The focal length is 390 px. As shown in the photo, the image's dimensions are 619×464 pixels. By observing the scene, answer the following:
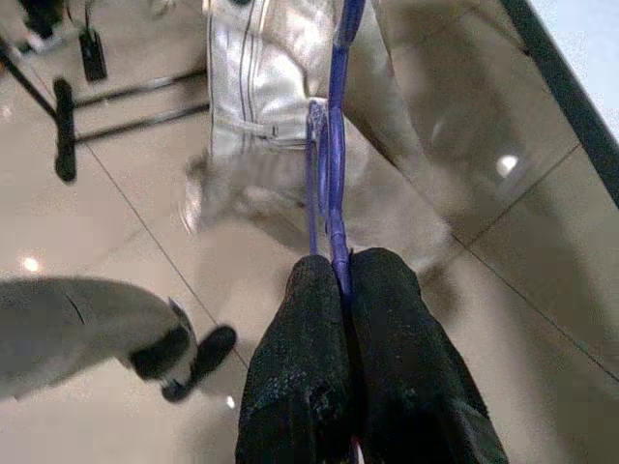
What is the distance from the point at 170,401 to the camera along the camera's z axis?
0.813 meters

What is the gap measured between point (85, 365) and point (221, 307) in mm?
502

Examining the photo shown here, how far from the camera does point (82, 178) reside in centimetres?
109.7

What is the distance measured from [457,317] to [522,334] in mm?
145

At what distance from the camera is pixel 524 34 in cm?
21.8

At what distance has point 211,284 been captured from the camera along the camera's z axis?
919 mm

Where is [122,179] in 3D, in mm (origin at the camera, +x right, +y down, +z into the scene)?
(-522, -142, 1087)

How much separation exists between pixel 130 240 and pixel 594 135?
3.320 feet

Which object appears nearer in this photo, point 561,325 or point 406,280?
point 406,280

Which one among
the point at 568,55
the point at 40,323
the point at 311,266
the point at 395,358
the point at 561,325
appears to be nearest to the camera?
the point at 395,358

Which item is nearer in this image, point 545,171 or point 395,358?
point 395,358

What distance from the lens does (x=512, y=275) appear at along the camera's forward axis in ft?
3.002

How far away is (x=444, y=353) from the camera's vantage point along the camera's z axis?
0.062m

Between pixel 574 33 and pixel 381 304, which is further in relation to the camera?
pixel 574 33

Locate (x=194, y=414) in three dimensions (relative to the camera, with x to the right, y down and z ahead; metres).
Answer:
(-0.235, 0.382, 0.802)

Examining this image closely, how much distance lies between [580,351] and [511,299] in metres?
0.173

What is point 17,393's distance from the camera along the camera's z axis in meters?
0.321

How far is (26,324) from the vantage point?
0.311 m

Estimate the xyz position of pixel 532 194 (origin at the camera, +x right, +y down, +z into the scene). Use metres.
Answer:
(0.580, -0.091, 0.996)

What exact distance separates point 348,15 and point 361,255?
2.10 inches

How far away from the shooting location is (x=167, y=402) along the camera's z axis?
818 mm

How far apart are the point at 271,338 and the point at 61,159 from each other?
4.149 ft

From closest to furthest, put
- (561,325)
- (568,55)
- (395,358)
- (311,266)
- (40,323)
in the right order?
(395,358) → (311,266) → (568,55) → (40,323) → (561,325)
